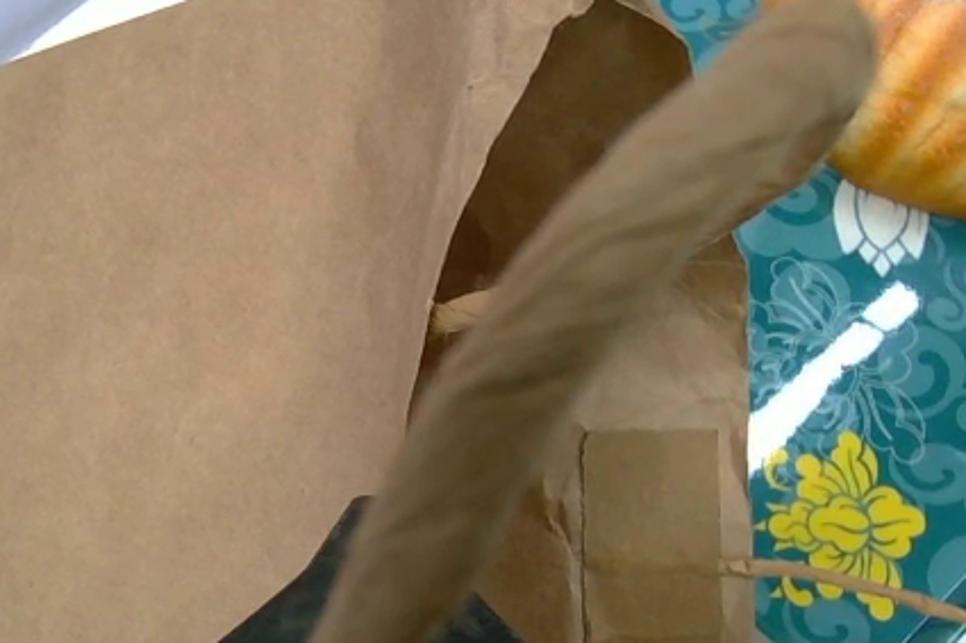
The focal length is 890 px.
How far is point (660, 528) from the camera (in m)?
0.256
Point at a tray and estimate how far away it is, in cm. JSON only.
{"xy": [951, 371], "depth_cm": 31.4}
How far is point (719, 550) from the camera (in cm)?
25.8
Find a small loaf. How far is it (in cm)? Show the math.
Pixel: (964, 132)
Edge pixels: (921, 208), (960, 0)
Size in the image = √((960 - 921)² + (208 - 0)²) = 212 px
True size ≈ 7.0 cm
Depth = focal length × true size / size in the image = 890 × 7.0 / 212 = 29.4 cm
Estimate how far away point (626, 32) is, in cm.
16.4
